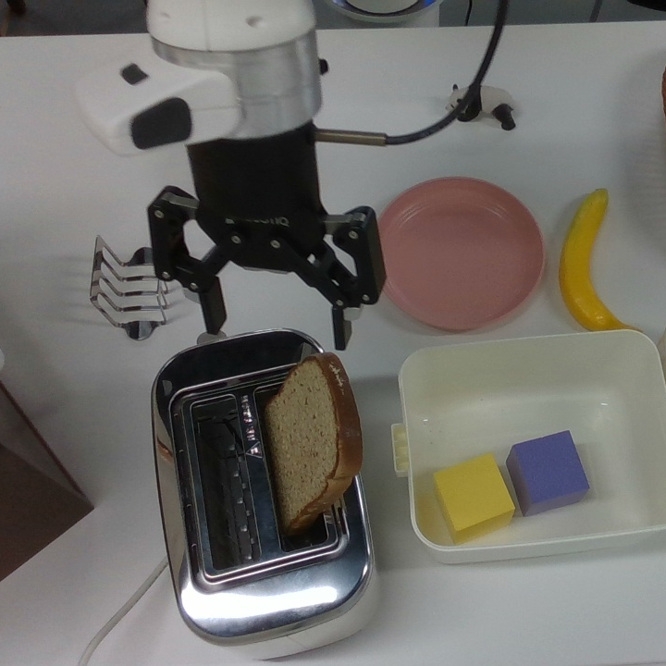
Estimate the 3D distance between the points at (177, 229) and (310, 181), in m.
0.099
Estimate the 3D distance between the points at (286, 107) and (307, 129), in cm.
4.2
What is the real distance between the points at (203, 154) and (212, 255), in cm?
8.4
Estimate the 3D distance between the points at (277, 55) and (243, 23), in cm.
2.3
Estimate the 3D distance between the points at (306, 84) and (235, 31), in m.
0.051
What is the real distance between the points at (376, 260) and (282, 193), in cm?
8.4
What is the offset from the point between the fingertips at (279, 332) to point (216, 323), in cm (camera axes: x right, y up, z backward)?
-4.4, 0.6, 0.3
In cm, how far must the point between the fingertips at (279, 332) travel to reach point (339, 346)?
4.8
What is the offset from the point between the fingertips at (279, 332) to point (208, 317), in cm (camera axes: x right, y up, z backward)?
-4.7, 1.0, 1.2
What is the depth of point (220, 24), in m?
0.403
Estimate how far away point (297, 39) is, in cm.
42.6
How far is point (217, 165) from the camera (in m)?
0.460
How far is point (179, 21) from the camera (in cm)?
40.5
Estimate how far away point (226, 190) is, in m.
0.468
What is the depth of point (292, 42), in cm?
42.4
